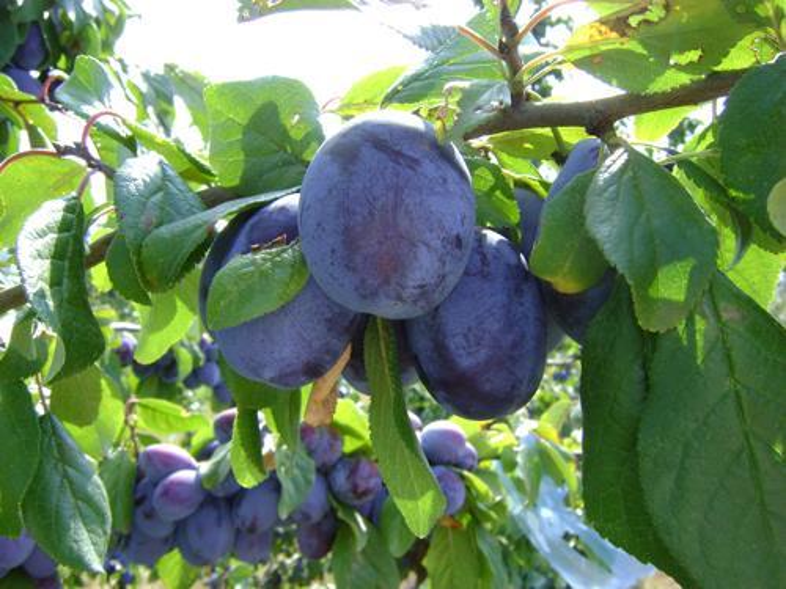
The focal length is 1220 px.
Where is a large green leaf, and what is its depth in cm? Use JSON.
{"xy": [617, 429], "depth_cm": 29.8}
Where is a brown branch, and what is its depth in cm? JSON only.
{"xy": [606, 107], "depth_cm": 32.2}
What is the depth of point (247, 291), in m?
0.288
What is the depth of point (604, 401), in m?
0.300
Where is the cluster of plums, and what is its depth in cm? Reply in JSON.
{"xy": [404, 272], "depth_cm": 27.8}
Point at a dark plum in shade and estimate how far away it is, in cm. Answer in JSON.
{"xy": [387, 215], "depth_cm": 27.8}
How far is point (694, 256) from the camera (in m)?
0.276
